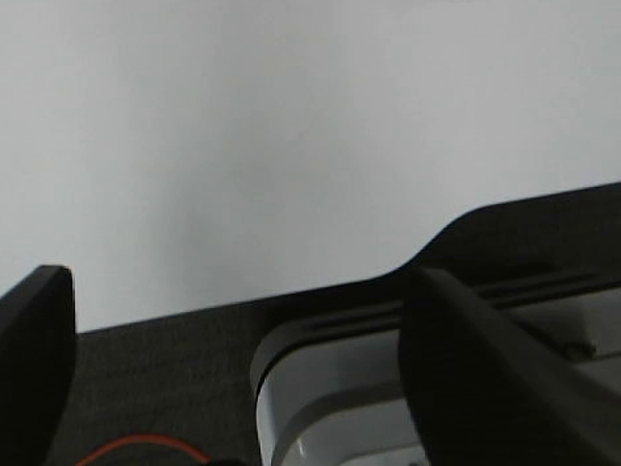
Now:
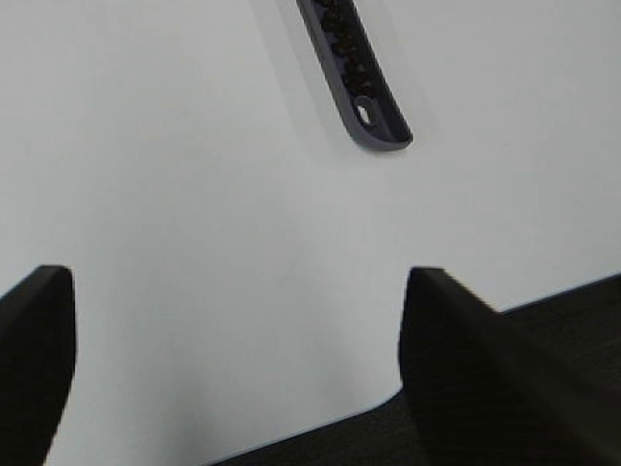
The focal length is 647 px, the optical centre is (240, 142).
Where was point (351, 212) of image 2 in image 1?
[399, 58]
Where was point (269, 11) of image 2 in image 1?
out of view
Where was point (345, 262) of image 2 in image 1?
[379, 116]
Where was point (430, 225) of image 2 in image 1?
[489, 84]
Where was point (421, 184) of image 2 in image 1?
[490, 33]
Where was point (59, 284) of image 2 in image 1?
on the gripper
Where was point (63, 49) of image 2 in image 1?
out of view
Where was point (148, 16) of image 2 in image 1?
out of view
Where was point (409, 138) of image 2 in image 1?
out of view
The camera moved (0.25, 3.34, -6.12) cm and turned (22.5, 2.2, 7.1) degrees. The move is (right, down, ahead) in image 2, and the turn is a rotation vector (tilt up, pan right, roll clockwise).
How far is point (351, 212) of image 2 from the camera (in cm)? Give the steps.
In image 1: (399, 58)
Lens distortion: small
With the camera's turn undone = (399, 58) rotated by (-22.5, -2.2, -7.1) degrees = (380, 297)
Shift in y = 297 - 212 = 85 px
Pixels from centre = 297 - 142 = 155 px
Depth = (focal length · move down - pixels from centre · move ahead) / shift = (647 · 3.34 - 155 · (-6.12)) / 85 = (2160.98 - (-948.6)) / 85 = 3109.58 / 85 = 36.6 cm
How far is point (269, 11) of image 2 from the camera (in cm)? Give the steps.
In image 1: out of view, so can't triangulate
Depth by eye ≈ 41.9 cm
